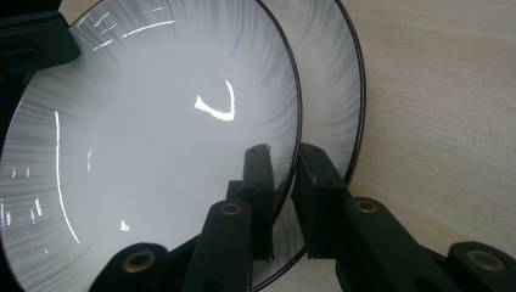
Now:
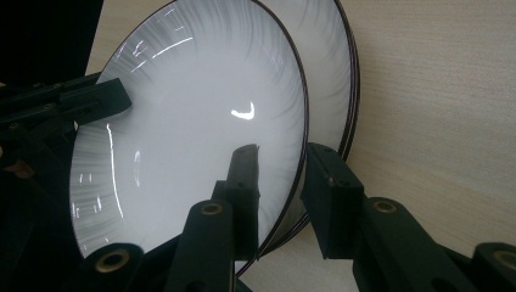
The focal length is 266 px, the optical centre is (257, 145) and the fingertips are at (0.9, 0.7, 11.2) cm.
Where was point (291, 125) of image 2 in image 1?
[277, 137]
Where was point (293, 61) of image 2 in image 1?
[288, 68]
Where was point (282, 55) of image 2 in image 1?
[275, 58]
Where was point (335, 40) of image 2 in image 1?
[341, 65]
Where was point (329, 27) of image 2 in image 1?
[334, 51]
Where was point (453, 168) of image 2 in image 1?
[449, 212]
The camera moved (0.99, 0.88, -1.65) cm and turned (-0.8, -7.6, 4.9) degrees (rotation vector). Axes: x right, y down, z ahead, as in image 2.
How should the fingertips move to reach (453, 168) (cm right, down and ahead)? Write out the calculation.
Match in image 1: (449, 212)
Lens distortion: small
Corrected for the turn = (449, 212) rotated by (0.8, 7.6, -4.9) degrees = (514, 196)
Shift in x = 514 - 453 = 61 px
Pixels from centre = 514 - 257 = 257 px
Depth = (focal length × move right - pixels from centre × move ahead) / shift = (266 × 0.99 - 257 × (-1.65)) / 61 = (263.34 - (-424.05)) / 61 = 687.39 / 61 = 11.3 cm
Right of the camera = (x - centre x) × depth / focal length = (453 - 257) × 11.3 / 266 = 8.3 cm
Down from the camera = (y - centre y) × depth / focal length = (168 - 145) × 11.3 / 266 = 1.0 cm
Offset = (right, down, depth) - fingertips = (8.3, 1.0, 11.3) - (0.9, 0.7, 11.2) = (7.4, 0.3, 0.1) cm
Would the fingertips close on that exact spot? no
